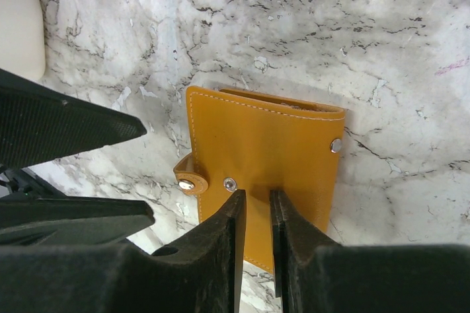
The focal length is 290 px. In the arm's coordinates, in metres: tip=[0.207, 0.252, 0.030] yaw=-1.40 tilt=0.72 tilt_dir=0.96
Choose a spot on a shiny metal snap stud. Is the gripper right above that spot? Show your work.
Shiny metal snap stud: pixel (230, 181)
Where the gripper would land: (262, 193)
Offset right in the image ≈ -0.020 m
Offset up in the image ≈ 0.001 m
Image right, in the arm's axes = (cos(yaw), sin(yaw)) = (cos(-1.40), sin(-1.40)) = (0.170, -0.985)
Image up, in the arm's axes = (-sin(yaw), cos(yaw)) = (0.985, 0.170)
Move = offset right * image right + offset up * image up = -0.020 * (0.170, -0.985) + 0.001 * (0.985, 0.170) = (-0.002, 0.020) m
New position = tip + move = (0.207, 0.252) + (-0.002, 0.020) = (0.205, 0.272) m
Length of the move = sqrt((-0.002)^2 + 0.020^2) = 0.02010 m
Lined up (within 0.02 m)? 0.02010 >= 0.02, so no
